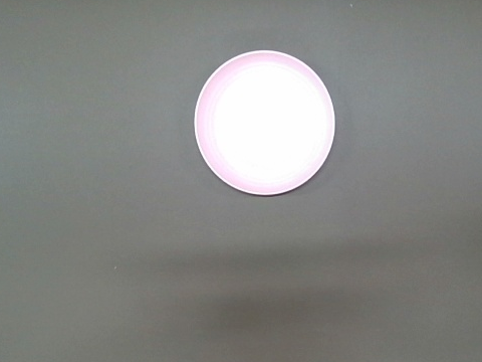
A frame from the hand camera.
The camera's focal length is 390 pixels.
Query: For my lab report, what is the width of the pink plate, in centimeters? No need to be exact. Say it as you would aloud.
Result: Twenty centimetres
